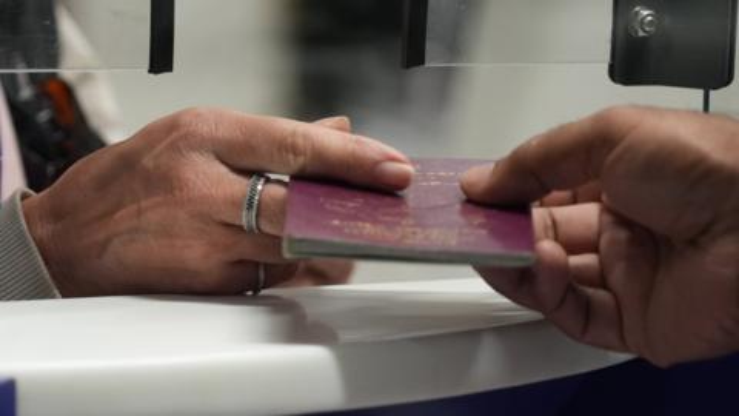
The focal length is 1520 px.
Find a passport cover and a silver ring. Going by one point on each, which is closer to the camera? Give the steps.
Passport cover: pixel (407, 221), depth ≈ 50.6 cm
Silver ring: pixel (253, 204), depth ≈ 61.3 cm
Comparison: 50.6 < 61.3
Closer to the camera: passport cover
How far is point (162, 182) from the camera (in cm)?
65.0
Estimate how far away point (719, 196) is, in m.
0.532
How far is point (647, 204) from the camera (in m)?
0.543
